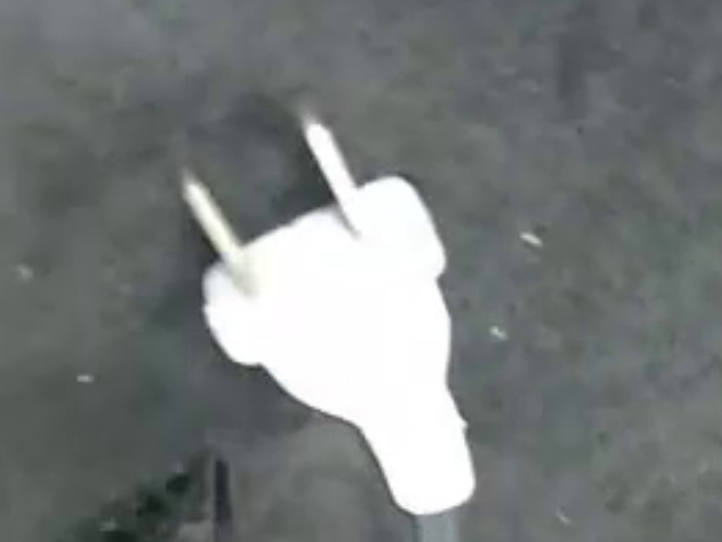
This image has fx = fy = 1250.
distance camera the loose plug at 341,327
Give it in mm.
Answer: ~135mm
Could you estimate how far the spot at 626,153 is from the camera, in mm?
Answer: ~135mm
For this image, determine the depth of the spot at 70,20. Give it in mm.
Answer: ~118mm
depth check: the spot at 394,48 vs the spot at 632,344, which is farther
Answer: the spot at 632,344
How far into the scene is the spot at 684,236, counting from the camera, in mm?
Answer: ~141mm
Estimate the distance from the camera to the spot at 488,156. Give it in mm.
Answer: ~132mm
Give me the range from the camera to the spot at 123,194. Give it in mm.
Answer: ~127mm
